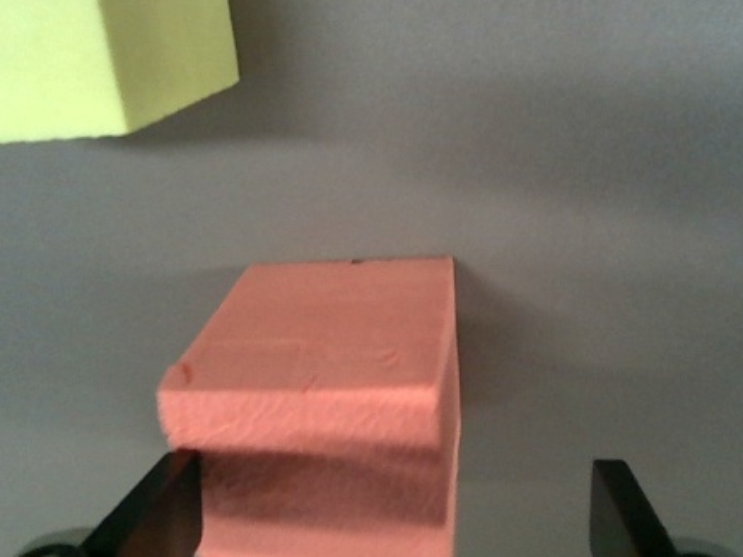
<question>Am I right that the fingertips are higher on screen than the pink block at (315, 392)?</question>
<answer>No.</answer>
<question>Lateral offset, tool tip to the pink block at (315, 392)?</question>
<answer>About 14 millimeters left, I think.</answer>
